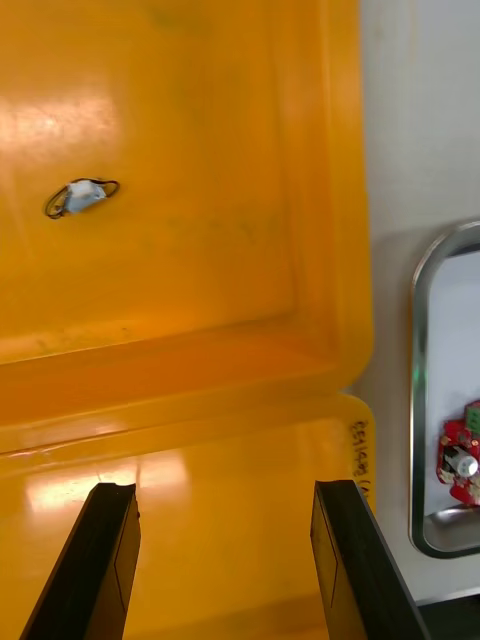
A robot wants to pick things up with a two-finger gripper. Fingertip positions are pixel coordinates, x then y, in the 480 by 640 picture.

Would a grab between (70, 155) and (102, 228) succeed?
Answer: Yes

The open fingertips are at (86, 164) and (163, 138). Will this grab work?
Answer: No

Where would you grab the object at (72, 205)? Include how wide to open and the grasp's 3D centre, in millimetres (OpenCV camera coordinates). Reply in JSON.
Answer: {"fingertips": [[70, 161], [99, 225]], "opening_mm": 36, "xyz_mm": [-79, -64, 213]}

